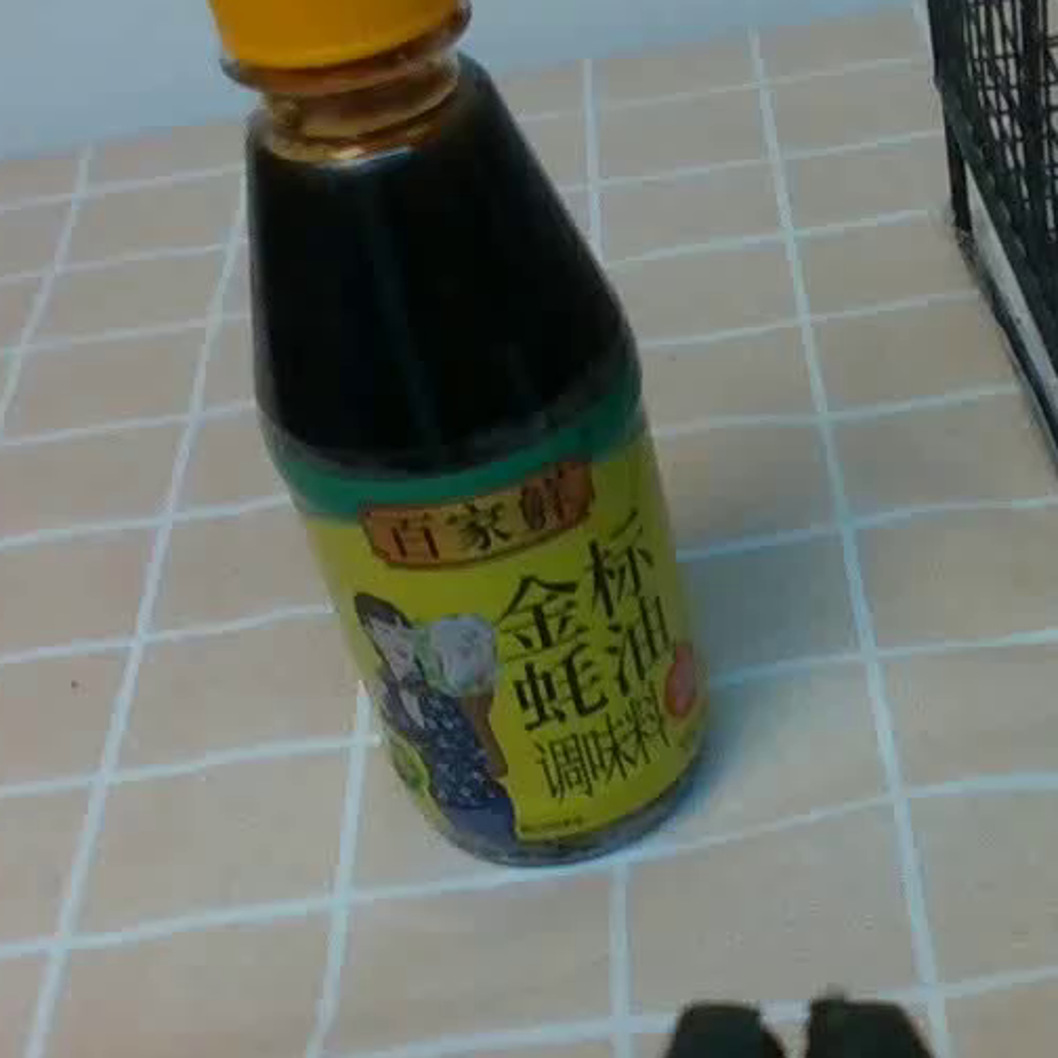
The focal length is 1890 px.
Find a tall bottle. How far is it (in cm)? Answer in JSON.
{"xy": [450, 366], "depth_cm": 25.1}
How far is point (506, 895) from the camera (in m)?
0.318
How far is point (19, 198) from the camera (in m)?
0.541
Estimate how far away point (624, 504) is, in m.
0.281
